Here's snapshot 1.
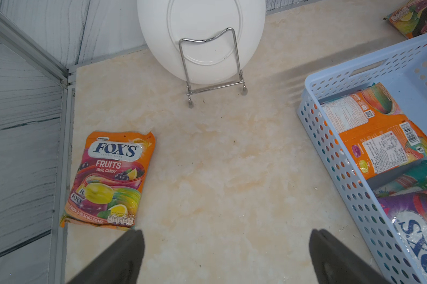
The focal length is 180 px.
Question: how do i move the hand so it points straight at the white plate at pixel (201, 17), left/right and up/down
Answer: Left by 2.8 cm, up by 10.9 cm

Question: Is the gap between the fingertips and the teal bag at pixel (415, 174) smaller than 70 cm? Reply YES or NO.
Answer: YES

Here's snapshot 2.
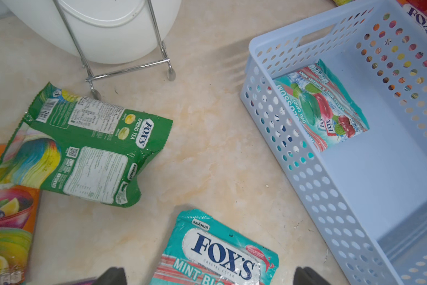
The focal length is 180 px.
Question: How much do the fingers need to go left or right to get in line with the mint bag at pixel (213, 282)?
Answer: Right by 1.1 cm

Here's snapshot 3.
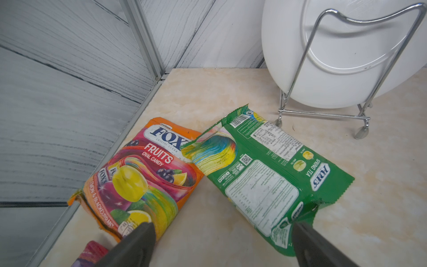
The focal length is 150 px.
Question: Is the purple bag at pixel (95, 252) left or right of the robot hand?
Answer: Left

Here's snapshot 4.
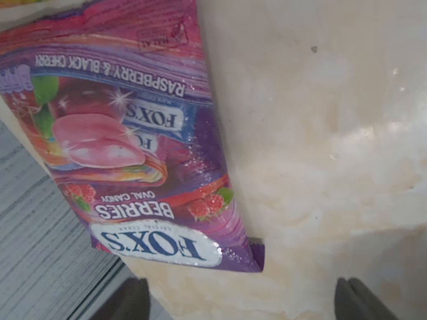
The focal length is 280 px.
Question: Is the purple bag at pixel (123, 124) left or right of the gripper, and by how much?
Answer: Left by 5.0 cm

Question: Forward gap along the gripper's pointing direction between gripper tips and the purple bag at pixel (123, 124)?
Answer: 5.2 cm

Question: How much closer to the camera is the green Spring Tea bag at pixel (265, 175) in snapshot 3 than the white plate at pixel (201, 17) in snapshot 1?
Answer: 8.7 cm

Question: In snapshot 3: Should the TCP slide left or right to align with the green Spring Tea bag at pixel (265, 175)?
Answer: Right

